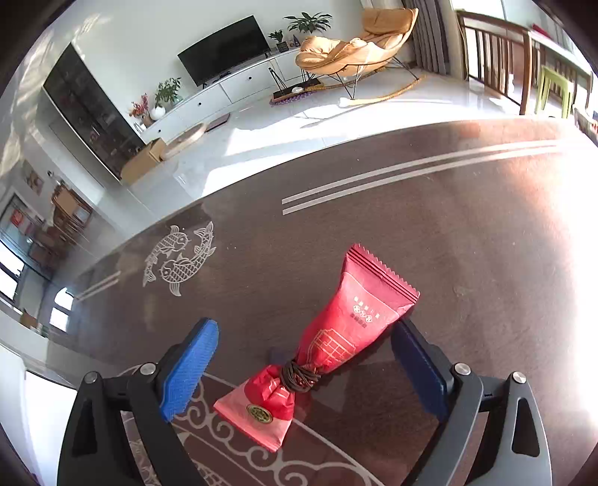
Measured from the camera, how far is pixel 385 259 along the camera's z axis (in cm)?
14.3

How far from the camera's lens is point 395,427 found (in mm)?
90

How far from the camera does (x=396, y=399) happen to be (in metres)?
0.099

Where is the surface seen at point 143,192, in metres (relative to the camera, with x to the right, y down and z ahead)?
(-1.683, -0.681, 1.933)

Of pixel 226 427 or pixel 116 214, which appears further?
pixel 116 214

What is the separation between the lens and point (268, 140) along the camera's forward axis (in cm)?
139.1

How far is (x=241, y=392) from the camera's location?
0.109m

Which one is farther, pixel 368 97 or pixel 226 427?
pixel 368 97

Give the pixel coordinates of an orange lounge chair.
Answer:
(348, 49)

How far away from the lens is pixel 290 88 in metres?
1.693

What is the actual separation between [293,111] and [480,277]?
5.900 ft

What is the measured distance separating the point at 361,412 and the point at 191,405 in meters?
0.122

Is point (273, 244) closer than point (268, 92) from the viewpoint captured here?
Yes

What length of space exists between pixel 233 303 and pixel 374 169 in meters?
0.162

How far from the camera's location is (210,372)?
0.141 m

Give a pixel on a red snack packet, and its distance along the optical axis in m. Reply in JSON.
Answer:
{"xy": [336, 348], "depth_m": 0.100}

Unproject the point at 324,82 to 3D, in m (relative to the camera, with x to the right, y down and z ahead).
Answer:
(0.192, -1.546, 1.600)

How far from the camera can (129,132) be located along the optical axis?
2022 millimetres

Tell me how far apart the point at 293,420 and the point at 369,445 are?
0.047 m
